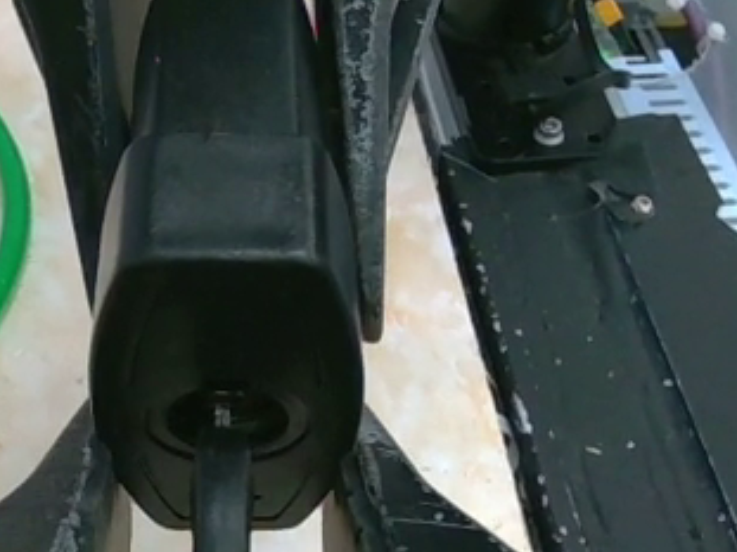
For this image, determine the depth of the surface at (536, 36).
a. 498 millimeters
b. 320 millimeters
a. 498 millimeters
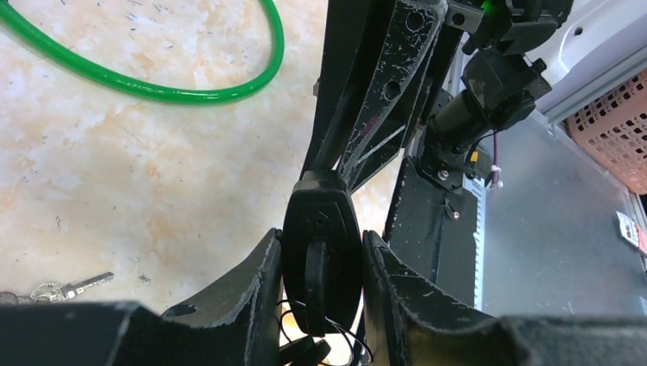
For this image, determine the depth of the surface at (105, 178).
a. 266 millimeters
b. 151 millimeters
a. 266 millimeters
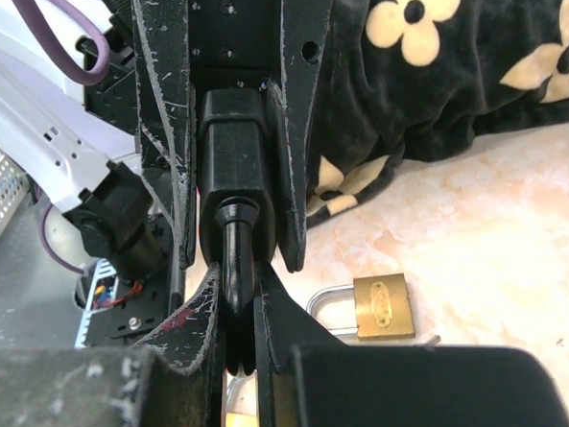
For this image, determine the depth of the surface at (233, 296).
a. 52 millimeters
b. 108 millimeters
b. 108 millimeters
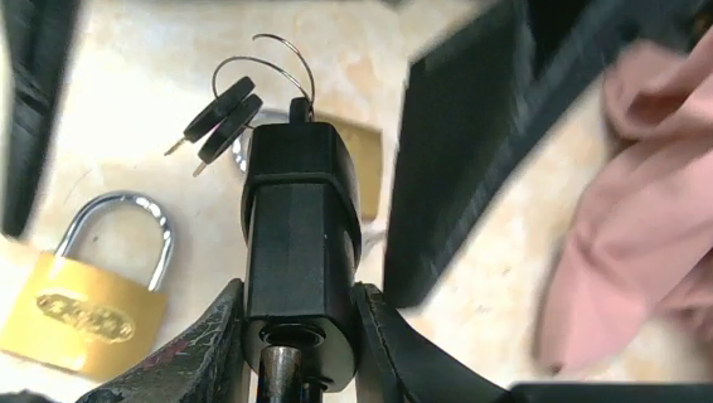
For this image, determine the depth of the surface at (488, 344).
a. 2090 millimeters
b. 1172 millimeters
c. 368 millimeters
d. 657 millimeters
c. 368 millimeters
